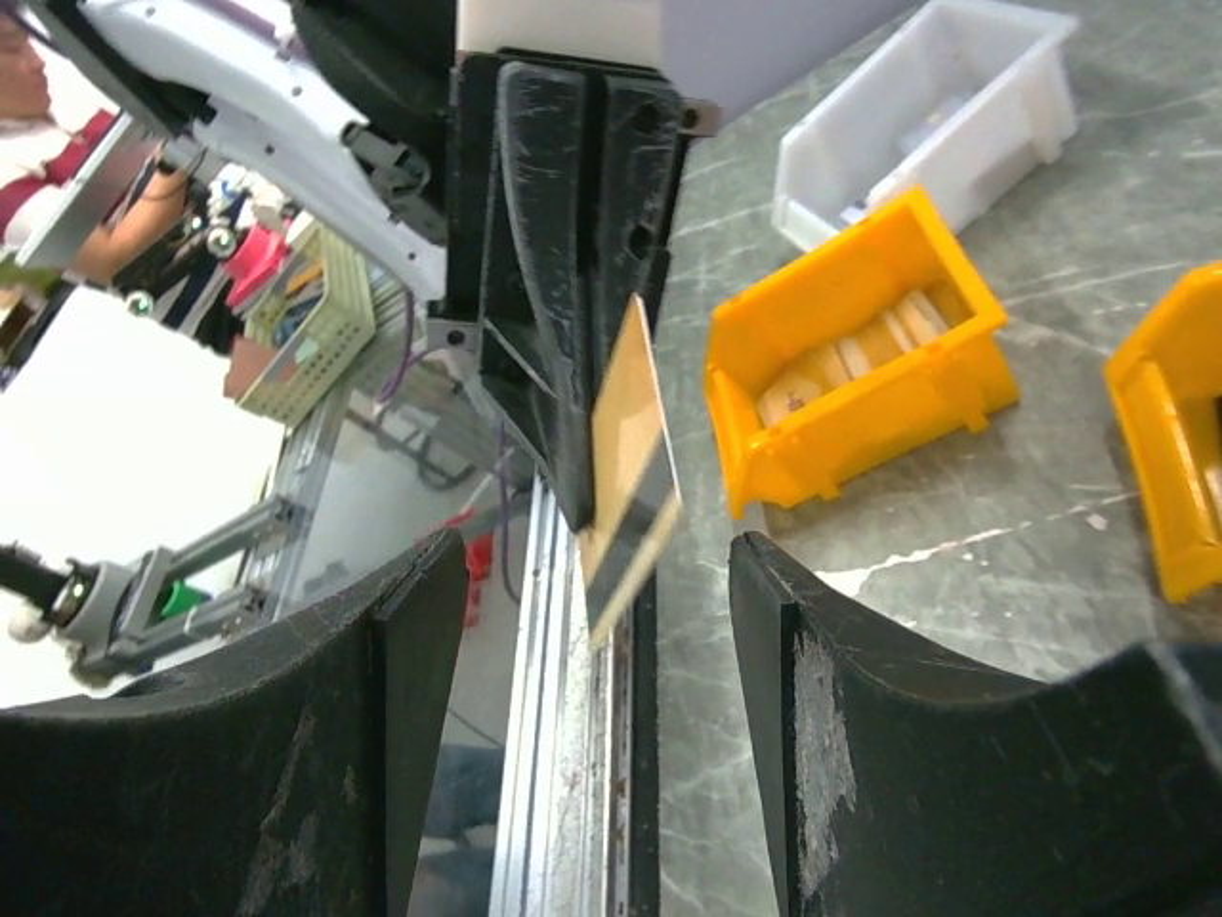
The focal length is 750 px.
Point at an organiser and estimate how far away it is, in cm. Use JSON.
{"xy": [867, 333], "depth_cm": 47.4}
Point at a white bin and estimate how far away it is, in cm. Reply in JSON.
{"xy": [974, 67], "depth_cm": 50.6}
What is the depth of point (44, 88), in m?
1.370
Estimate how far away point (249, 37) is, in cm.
36.4
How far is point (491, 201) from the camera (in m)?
0.220
